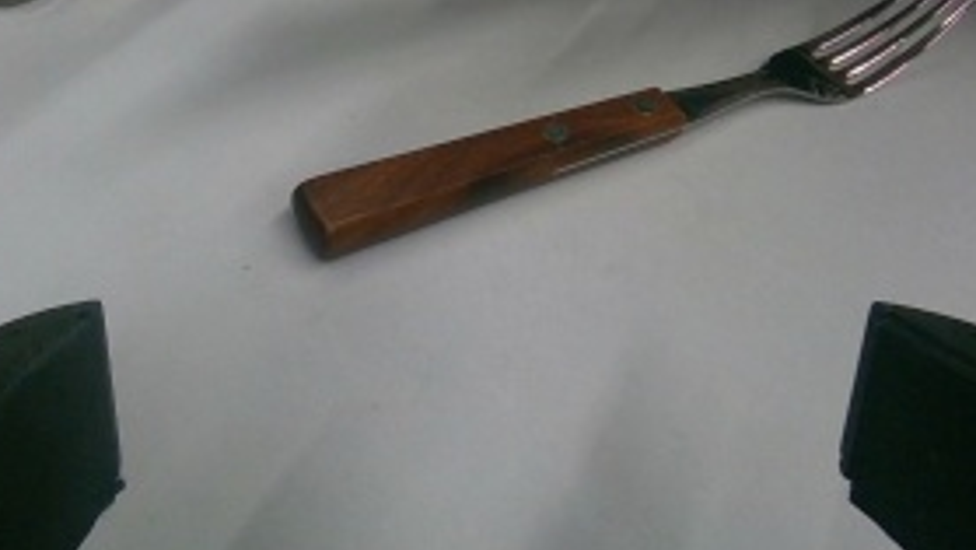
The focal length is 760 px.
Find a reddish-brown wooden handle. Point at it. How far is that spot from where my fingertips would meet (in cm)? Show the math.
Where the fingertips would meet: pixel (474, 326), depth ≈ 11.4 cm
Reddish-brown wooden handle: pixel (362, 204), depth ≈ 15.4 cm
Ahead = object depth − fingertip depth = 15.4 − 11.4 = 4.0 cm
Right of the fingertips ≈ -1.9 cm
Down from the fingertips ≈ -2.2 cm
Total distance = √(ahead² + right² + down²) = √(4.0² + (-1.9)² + (-2.2)²) = 4.9 cm
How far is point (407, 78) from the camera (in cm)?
19.6
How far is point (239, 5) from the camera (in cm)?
20.6
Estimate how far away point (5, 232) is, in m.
0.151
